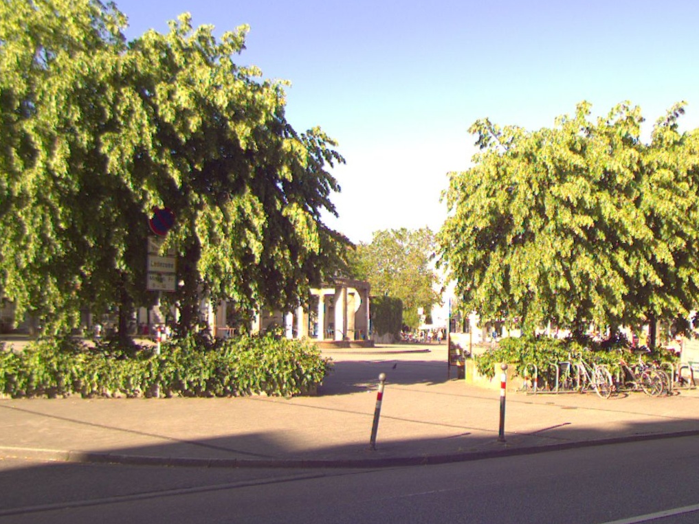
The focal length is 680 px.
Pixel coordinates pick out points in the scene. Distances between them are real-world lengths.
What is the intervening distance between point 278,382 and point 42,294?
4.68m

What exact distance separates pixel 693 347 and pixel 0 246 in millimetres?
15665

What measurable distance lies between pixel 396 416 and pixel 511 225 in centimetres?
669

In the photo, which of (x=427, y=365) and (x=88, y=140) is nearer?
(x=88, y=140)

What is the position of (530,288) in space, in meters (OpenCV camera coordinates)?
(4.40, 0.62, 16.12)

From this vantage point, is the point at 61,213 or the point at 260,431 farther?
the point at 61,213

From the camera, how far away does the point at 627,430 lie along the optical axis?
9.91 metres

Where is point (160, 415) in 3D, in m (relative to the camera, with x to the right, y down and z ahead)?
(-2.95, 2.34, 10.80)

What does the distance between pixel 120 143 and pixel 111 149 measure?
1.13ft

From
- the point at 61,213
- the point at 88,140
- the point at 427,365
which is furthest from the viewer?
the point at 427,365

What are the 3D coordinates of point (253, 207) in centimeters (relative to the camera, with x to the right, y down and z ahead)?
(-182, -100, 1354)

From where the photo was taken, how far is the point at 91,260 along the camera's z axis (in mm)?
13469

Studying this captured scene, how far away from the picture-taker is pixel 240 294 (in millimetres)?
14502

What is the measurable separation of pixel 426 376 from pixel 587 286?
15.8 feet

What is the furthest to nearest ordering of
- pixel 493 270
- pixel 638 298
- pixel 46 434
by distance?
pixel 638 298
pixel 493 270
pixel 46 434

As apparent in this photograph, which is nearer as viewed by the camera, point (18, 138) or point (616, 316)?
point (18, 138)

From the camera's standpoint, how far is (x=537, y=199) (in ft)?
51.2

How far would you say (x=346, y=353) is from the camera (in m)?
27.0

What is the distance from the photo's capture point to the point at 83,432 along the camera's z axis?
928cm

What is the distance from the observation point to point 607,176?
1638cm

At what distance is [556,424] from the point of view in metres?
10.2

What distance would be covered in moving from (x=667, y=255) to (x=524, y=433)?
9893 mm

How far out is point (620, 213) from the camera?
1534 cm
